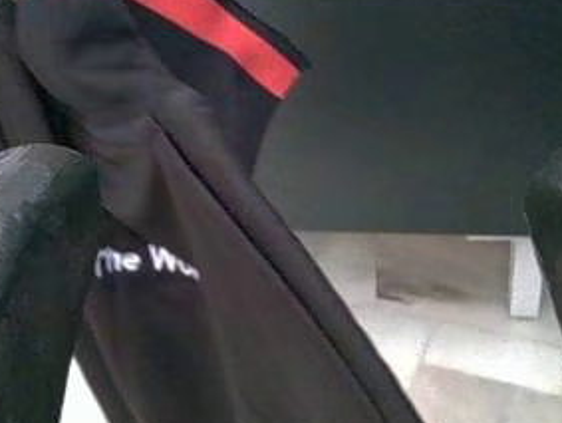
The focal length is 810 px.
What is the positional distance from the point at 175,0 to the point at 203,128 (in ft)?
0.163

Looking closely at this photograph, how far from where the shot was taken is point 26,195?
0.263ft

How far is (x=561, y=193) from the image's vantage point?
0.094m

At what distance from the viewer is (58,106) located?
25.1cm

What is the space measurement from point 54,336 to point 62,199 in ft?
0.047

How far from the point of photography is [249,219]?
0.216 meters

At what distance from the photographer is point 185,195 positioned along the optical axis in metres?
0.231

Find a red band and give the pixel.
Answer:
(149, 2)

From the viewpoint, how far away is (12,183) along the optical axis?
0.082m

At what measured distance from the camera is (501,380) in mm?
1006

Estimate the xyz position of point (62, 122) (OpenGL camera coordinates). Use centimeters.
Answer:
(-7.0, 2.9, -25.4)

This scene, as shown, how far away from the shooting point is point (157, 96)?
0.237m

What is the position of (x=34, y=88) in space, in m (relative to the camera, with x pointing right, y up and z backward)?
(-0.078, 0.039, -0.252)
